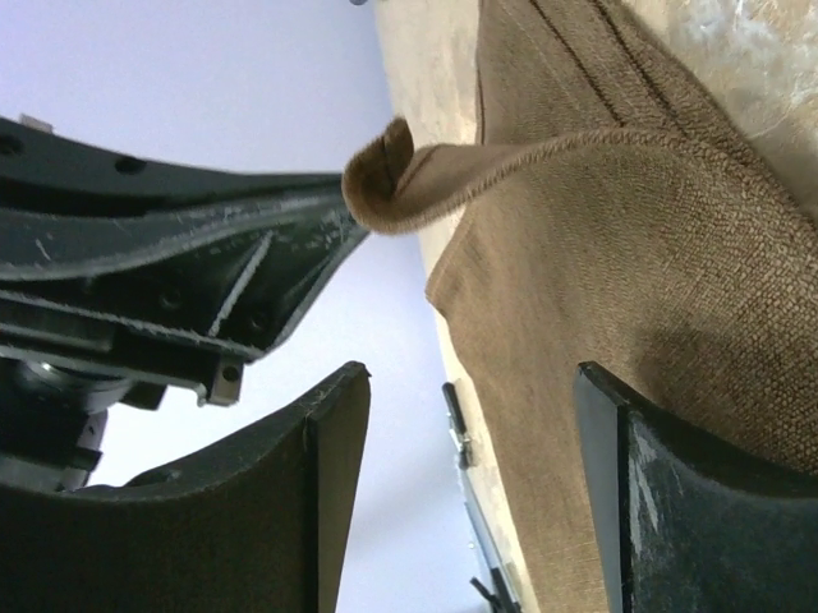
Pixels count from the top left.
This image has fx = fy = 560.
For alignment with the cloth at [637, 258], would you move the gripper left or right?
right
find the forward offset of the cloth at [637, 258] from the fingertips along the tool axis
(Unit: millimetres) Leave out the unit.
13
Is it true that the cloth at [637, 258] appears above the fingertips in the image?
yes
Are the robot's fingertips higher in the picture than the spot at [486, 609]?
yes
